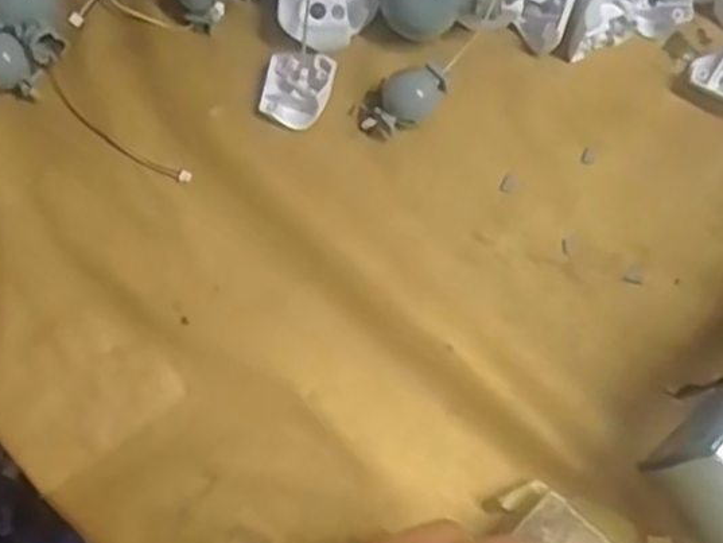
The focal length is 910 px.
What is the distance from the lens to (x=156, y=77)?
43.0 cm

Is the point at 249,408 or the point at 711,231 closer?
the point at 249,408

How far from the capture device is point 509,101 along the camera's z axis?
429 mm

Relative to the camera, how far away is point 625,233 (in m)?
0.41

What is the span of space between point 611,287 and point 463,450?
0.10 meters

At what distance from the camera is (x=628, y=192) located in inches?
16.58

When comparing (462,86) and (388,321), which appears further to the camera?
(462,86)

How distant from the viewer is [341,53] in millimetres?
432

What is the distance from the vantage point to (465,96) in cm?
42.8

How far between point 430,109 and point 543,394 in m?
0.14

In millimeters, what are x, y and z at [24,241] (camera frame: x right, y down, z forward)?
(-149, -13, 397)

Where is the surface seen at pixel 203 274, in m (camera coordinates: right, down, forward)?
(-0.069, 0.001, 0.396)

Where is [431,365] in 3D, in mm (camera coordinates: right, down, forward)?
(30, 40, 386)

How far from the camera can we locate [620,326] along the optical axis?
1.310 feet

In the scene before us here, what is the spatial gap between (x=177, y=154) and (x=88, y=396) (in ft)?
0.39

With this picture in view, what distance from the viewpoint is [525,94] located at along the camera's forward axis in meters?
0.43

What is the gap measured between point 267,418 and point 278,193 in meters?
0.10

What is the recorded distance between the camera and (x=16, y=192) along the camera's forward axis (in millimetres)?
404

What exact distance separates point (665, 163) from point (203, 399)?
0.773 ft

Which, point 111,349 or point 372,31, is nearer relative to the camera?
point 111,349

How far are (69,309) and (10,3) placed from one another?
0.477ft
